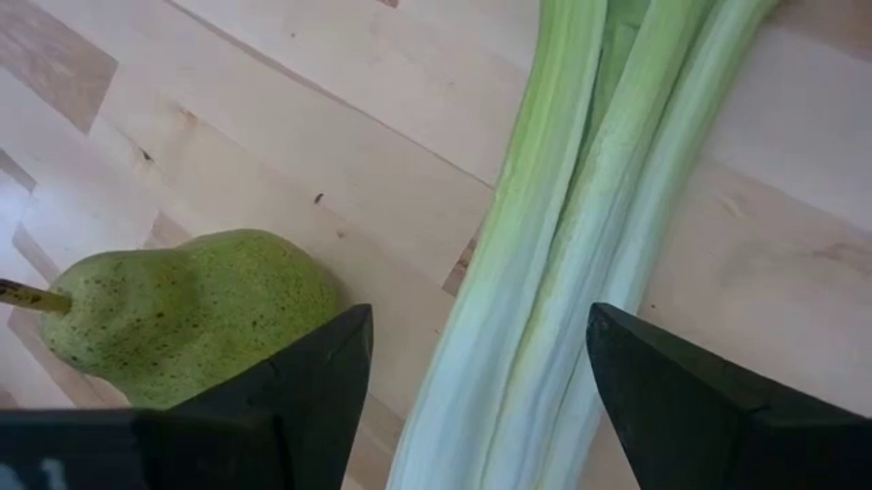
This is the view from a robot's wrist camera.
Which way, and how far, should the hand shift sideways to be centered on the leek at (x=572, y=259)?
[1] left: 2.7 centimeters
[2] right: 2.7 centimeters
2
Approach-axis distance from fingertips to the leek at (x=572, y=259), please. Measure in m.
0.019 meters
